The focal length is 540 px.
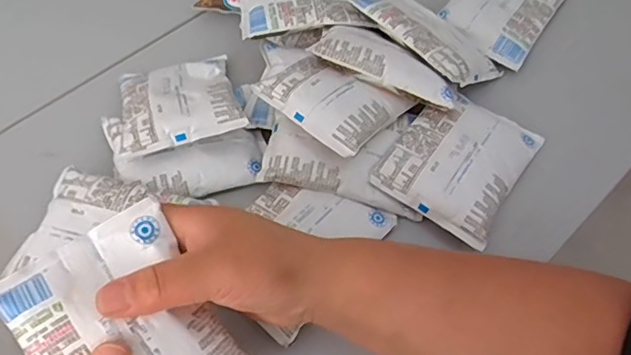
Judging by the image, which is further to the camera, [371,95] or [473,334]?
[371,95]

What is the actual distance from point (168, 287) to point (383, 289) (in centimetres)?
11.9

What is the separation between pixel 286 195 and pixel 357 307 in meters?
0.130

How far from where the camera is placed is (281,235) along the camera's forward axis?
1.000 feet

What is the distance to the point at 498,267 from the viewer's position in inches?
13.32

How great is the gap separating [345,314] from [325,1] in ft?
0.961

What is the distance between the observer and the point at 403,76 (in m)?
0.434

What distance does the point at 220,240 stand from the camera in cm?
28.3

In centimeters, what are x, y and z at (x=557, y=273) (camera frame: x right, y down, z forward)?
(15.0, 5.9, 33.6)

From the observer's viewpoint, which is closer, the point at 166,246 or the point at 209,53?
the point at 166,246

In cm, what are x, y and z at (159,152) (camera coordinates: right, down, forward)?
(-12.3, -2.0, 42.7)

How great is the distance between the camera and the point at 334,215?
0.407 m

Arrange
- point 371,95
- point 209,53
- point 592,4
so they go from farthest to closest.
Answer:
point 592,4, point 209,53, point 371,95

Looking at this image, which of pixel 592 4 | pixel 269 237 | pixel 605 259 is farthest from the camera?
pixel 605 259

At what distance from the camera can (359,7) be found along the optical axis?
1.561 ft

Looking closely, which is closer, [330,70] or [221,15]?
[330,70]

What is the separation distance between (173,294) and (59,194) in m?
0.192

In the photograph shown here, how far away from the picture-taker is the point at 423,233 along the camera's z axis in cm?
41.4

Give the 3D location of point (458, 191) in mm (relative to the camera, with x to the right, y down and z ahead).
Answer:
(107, 10, 408)

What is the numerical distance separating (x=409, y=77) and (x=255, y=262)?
0.224 meters

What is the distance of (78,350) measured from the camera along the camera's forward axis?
0.898 ft

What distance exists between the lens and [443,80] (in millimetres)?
437

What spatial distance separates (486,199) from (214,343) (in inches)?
8.86
